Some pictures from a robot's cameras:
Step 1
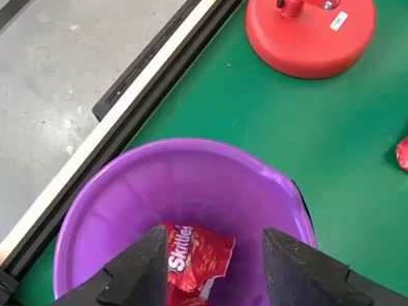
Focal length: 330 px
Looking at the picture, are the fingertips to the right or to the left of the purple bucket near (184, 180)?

right

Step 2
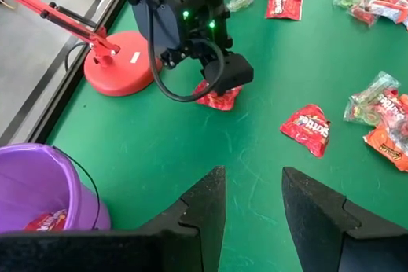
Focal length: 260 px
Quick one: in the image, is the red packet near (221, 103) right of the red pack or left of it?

left

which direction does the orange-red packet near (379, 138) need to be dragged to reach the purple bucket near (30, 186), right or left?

left

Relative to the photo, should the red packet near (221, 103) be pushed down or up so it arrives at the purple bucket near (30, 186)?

down

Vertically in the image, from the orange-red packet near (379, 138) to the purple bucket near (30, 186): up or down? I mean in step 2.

down

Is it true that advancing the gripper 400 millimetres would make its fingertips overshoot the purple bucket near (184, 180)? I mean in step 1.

yes

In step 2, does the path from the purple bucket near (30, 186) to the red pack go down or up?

up

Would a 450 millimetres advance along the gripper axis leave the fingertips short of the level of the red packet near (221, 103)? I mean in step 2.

no

